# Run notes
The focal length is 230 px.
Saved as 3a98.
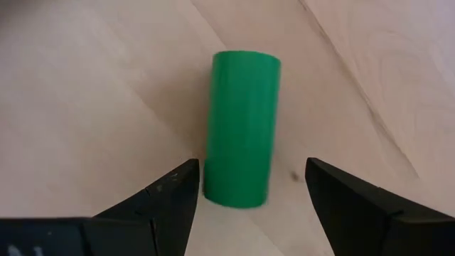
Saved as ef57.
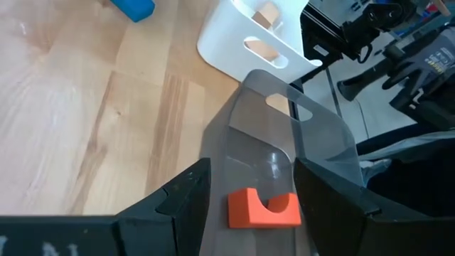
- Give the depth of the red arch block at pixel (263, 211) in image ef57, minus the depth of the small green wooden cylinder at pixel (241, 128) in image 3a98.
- 9.9 centimetres
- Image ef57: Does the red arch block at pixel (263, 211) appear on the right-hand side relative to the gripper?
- yes
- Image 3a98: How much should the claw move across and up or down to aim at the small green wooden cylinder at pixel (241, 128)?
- 0.5 centimetres to the left, 2.6 centimetres up
